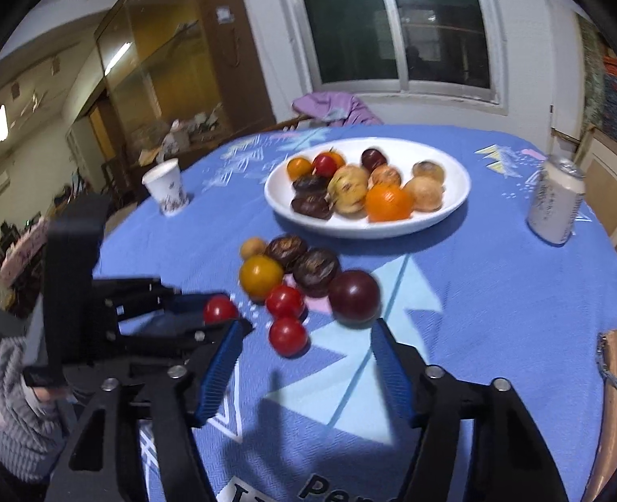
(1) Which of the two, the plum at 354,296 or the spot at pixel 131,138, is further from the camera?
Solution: The spot at pixel 131,138.
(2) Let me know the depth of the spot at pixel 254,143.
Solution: 60.7cm.
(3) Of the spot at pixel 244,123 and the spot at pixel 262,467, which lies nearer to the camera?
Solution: The spot at pixel 262,467.
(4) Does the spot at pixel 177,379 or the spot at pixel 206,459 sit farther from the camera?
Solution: The spot at pixel 206,459.
